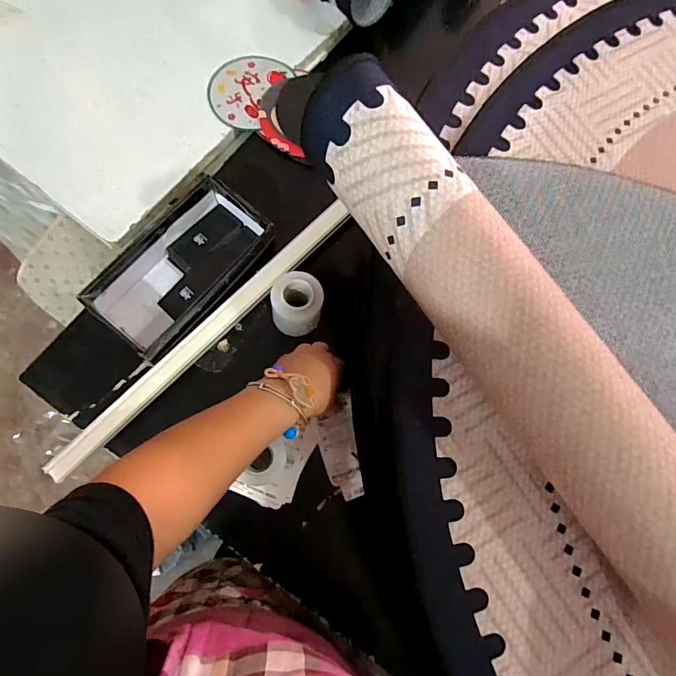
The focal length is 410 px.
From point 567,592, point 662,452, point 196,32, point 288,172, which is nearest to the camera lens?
point 662,452

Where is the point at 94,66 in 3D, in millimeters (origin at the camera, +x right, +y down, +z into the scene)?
(-365, -401, 627)

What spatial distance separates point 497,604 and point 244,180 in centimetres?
57.0

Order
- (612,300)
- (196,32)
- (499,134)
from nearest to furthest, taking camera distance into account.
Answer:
(612,300), (499,134), (196,32)

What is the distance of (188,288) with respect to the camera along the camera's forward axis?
0.513 metres

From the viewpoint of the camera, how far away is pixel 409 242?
0.344m

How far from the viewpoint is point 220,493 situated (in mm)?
323

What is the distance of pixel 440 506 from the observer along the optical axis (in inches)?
13.93

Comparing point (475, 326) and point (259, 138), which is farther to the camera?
point (259, 138)

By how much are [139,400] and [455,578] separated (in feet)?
1.189

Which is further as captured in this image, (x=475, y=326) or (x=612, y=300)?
(x=612, y=300)

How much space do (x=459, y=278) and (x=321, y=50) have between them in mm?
541

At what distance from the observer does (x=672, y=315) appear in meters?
0.426

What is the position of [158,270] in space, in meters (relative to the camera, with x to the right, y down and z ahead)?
(-0.229, -0.084, 0.520)

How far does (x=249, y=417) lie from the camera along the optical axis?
350mm

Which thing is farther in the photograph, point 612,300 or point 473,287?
point 612,300

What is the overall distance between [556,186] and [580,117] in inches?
4.23

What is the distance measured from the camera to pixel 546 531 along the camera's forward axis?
35.6 cm

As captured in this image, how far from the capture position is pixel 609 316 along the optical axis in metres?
0.419

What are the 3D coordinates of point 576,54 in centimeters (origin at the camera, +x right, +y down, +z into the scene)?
(27.6, -32.7, 52.3)

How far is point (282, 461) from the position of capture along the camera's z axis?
41.6 centimetres

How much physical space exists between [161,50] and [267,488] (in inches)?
26.02

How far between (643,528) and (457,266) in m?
0.222
